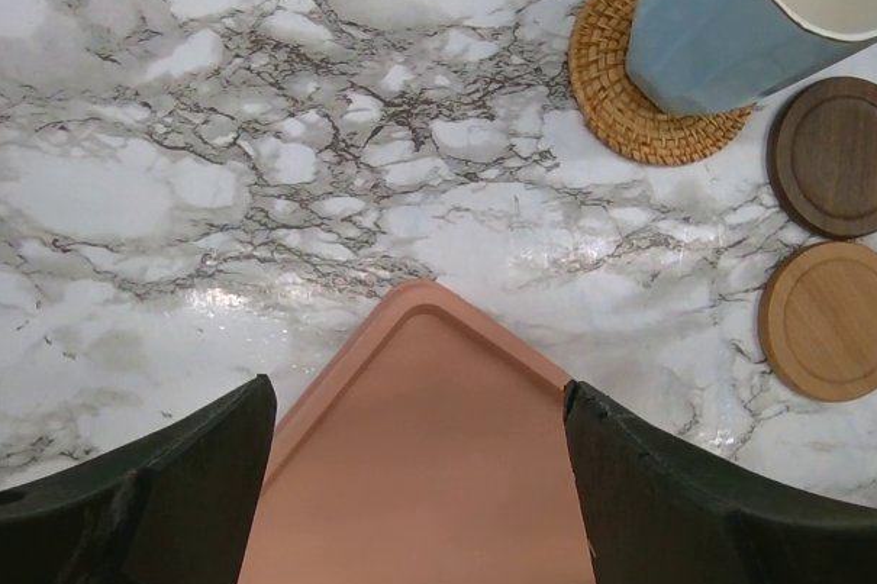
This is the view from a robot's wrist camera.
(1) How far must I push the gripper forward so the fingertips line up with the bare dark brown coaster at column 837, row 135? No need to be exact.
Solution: Approximately 20 centimeters.
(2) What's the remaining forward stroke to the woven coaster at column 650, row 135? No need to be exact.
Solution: Approx. 19 centimeters.
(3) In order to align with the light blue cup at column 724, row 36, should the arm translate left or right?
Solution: Hmm, right.
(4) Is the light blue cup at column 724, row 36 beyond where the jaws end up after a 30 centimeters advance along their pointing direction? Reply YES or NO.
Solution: NO
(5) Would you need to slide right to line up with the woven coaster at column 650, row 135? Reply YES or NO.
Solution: YES
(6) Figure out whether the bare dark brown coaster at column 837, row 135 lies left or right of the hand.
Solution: Right, as far as I can tell.
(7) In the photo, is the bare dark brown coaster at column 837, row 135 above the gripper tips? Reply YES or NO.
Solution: YES.
